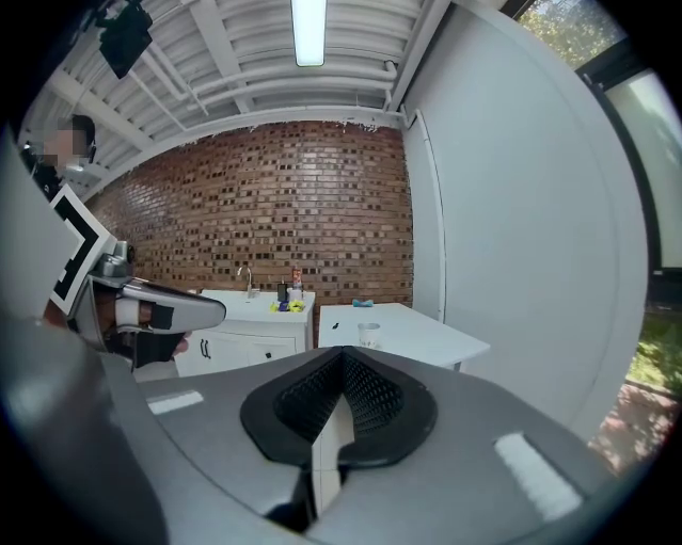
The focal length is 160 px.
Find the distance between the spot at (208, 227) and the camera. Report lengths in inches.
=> Its depth is about 45.6 inches.
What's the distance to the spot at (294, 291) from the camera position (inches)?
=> Roughly 42.3 inches from the viewpoint.
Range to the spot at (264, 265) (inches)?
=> 47.9 inches.
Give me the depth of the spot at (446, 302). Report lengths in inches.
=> Roughly 35.4 inches from the viewpoint.
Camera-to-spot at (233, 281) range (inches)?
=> Approximately 47.2 inches.
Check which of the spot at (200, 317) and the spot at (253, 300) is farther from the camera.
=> The spot at (253, 300), I'd say.
